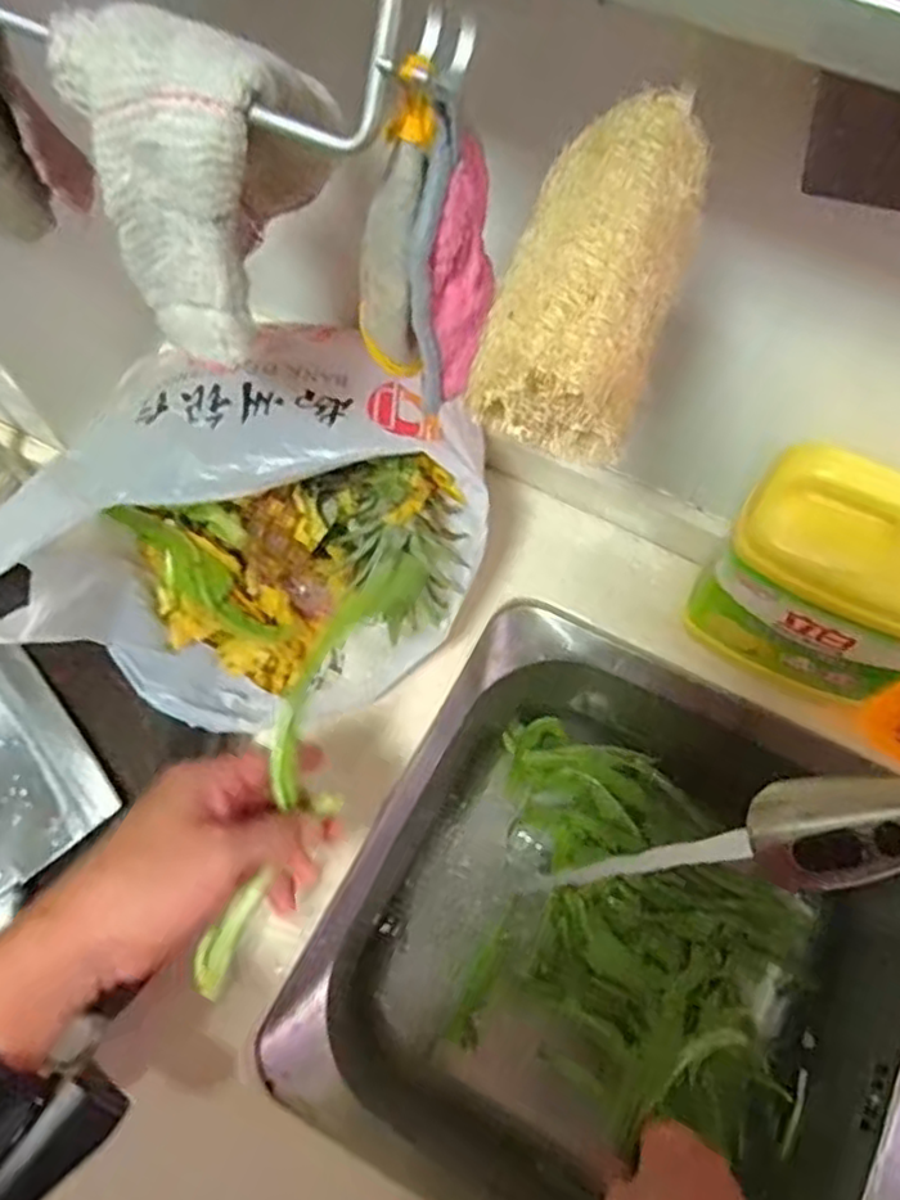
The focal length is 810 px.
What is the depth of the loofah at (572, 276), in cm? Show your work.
Endpoints: (659, 88), (532, 447)
Real size: about 11.6 cm
Size in pixels = sqrt((659 - 532)^2 + (447 - 88)^2) = 381 px
Distance from the camera = focal length * real size / size in pixels = 810 * 11.6 / 381 = 24.7 cm
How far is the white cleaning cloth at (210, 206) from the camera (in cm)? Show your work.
Endpoints: (192, 20), (194, 358)
Real size: about 13.8 cm
Size in pixels = sqrt((194 - 192)^2 + (358 - 20)^2) = 338 px
Distance from the camera = focal length * real size / size in pixels = 810 * 13.8 / 338 = 33.1 cm
